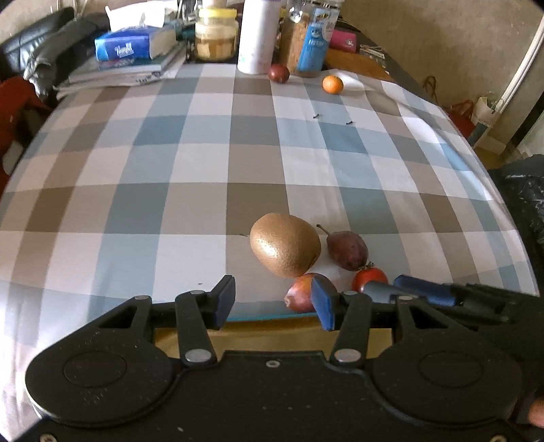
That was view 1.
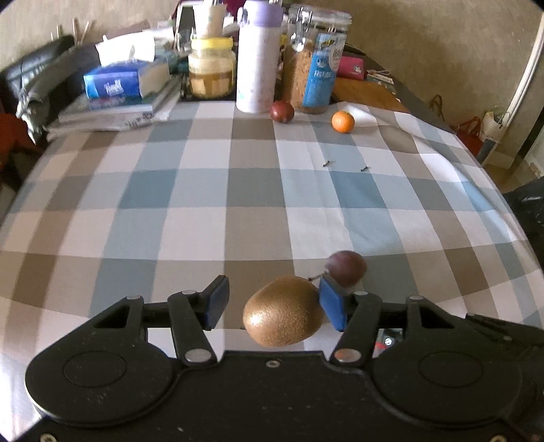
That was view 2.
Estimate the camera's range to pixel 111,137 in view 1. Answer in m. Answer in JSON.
{"result_m": 0.289}

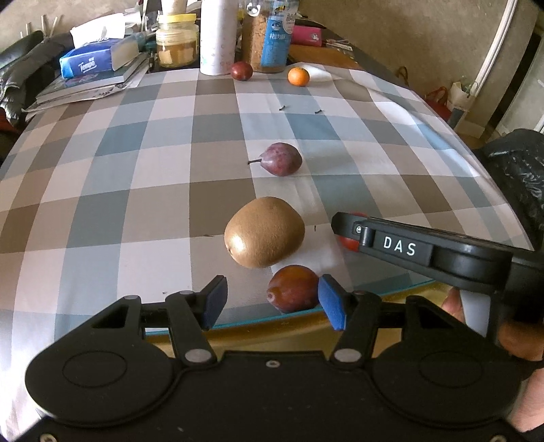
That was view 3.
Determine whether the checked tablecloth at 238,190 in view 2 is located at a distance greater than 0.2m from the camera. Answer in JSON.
{"result": true}

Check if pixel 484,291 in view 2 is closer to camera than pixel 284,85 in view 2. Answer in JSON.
{"result": true}

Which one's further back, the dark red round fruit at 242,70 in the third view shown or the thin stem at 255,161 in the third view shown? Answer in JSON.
{"result": "dark red round fruit"}

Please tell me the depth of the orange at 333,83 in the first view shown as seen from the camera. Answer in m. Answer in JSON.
{"result_m": 0.405}

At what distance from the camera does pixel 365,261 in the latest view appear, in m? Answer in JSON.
{"result_m": 0.220}

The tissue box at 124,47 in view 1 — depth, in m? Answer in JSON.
{"result_m": 0.364}

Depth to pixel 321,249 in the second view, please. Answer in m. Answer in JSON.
{"result_m": 0.250}

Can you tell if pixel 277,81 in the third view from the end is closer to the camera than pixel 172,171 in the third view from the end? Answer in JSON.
{"result": false}

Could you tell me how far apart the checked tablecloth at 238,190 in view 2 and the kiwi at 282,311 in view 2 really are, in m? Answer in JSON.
{"result_m": 0.173}

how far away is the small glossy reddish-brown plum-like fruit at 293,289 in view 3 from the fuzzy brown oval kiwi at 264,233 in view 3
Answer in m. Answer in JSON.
{"result_m": 0.042}

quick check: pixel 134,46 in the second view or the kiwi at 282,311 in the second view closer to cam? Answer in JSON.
{"result": "kiwi at 282,311 in the second view"}

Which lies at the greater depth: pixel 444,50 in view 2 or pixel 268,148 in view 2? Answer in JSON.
{"result": "pixel 444,50 in view 2"}

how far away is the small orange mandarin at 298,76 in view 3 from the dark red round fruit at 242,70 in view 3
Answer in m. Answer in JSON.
{"result_m": 0.100}

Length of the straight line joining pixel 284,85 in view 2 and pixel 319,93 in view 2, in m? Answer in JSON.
{"result_m": 0.065}

